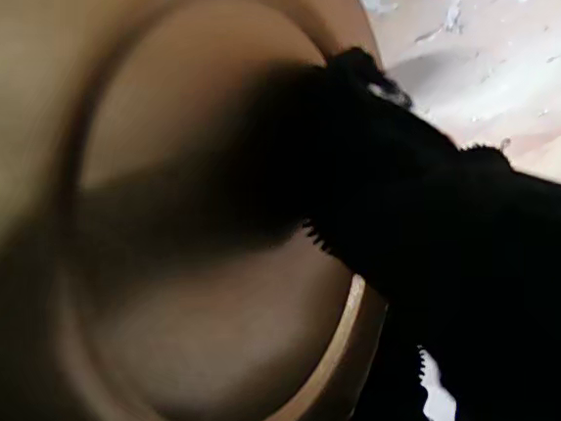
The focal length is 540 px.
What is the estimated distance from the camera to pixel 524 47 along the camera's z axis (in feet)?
0.451

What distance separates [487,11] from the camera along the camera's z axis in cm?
12.0

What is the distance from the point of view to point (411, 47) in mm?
128

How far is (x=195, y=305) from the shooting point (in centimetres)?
7.8

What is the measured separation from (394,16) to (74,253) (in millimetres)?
84

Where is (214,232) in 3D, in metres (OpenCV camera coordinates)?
(-0.009, 0.003, 0.081)

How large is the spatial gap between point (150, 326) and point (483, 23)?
10.3cm

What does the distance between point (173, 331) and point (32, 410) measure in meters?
0.020

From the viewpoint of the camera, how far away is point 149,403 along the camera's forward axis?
71 mm

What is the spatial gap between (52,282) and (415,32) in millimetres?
96

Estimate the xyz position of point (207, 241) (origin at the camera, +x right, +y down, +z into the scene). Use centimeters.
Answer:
(-1.0, 0.5, 8.0)

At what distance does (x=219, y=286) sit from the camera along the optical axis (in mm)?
82

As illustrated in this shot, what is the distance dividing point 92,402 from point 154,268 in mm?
18

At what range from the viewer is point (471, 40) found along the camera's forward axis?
5.11 inches

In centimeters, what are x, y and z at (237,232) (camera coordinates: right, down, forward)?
(-0.6, 0.4, 8.4)

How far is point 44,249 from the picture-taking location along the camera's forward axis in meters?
0.064

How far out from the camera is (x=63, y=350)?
64 millimetres
